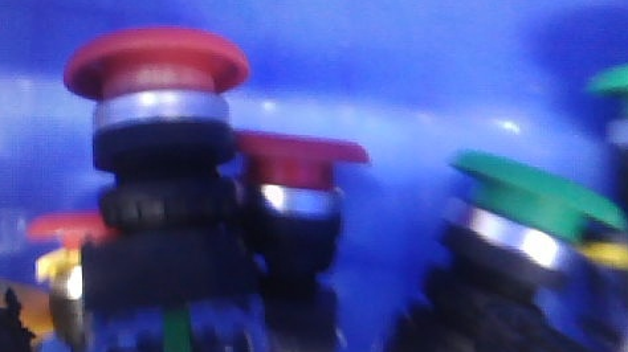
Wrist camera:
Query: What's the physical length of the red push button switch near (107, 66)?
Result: 36 mm
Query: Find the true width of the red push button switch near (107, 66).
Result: 11 mm
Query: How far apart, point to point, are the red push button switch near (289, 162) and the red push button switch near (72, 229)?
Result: 50 mm
